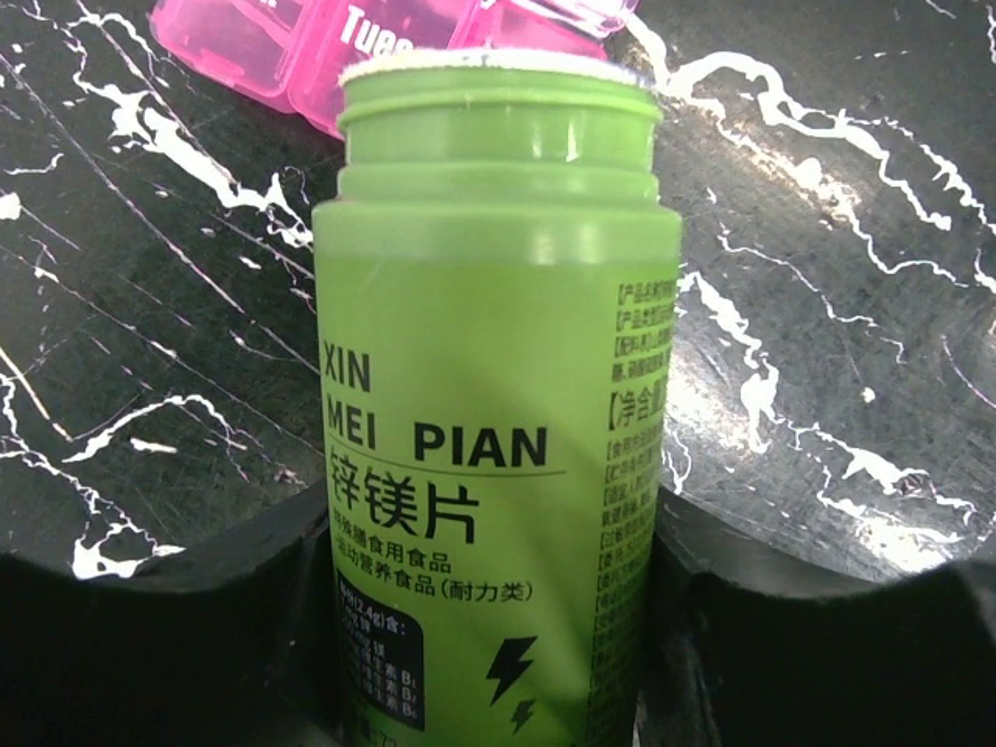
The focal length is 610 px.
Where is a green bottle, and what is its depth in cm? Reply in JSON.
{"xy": [495, 241], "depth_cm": 6.1}
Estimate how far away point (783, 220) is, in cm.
15.2
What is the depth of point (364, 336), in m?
0.068
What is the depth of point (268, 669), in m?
0.071
